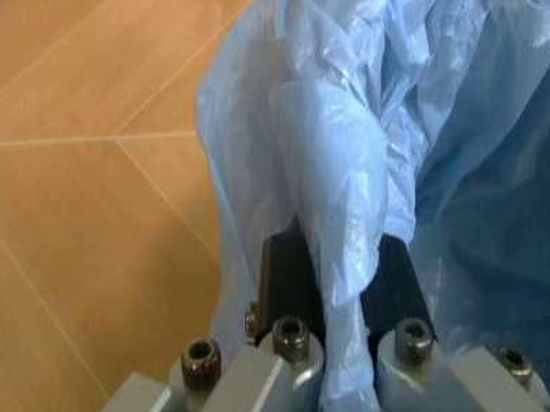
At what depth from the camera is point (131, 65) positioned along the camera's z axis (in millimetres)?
558

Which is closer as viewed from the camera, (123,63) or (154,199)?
(154,199)

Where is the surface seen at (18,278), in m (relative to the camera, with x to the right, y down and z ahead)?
(-0.257, 0.055, 0.453)

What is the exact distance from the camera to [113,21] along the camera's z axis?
587mm

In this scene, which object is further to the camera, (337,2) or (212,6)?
(212,6)

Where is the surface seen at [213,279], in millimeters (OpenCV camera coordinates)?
(-60, 55, 442)

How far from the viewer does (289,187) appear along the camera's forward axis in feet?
0.374

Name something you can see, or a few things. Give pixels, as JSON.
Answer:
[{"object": "blue bag", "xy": [321, 194]}]

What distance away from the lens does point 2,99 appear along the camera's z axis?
0.541m

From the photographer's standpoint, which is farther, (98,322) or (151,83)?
(151,83)

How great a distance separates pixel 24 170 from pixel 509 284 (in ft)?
1.599

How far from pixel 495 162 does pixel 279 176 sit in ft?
0.508

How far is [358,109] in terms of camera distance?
0.103 meters

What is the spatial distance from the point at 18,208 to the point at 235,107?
44.2cm

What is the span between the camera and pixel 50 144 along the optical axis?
20.32 inches

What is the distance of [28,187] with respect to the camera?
0.495 m

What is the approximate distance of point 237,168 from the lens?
0.433 feet

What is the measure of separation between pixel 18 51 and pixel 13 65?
1.7cm
